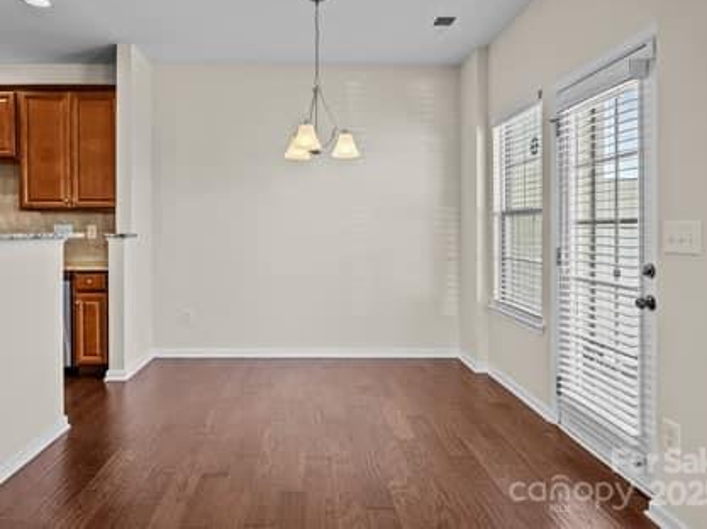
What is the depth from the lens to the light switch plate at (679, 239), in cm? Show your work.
Edges: (662, 237), (702, 237)
Physical span parallel to the image plane ≈ 16.0 cm
Span in pixels = 702 - 662 = 40 px
Focal length ≈ 560 px
Distance = focal length × physical span / span in pixels = 560 × 16.0 / 40 = 224.0 cm
